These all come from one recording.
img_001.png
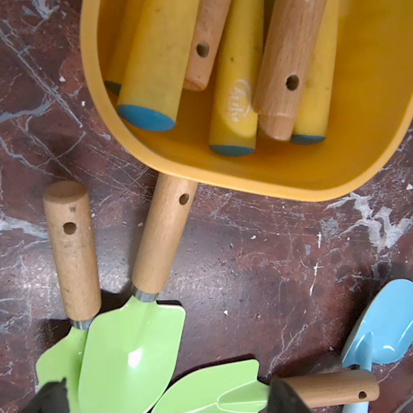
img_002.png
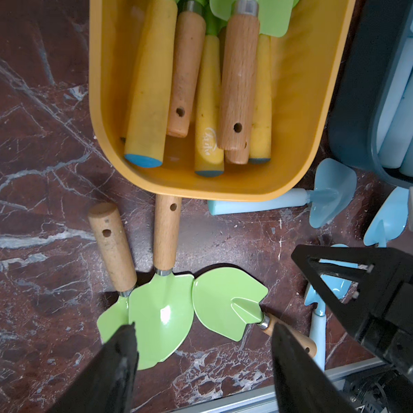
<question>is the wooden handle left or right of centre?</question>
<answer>Left.</answer>
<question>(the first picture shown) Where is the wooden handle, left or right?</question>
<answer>Left.</answer>
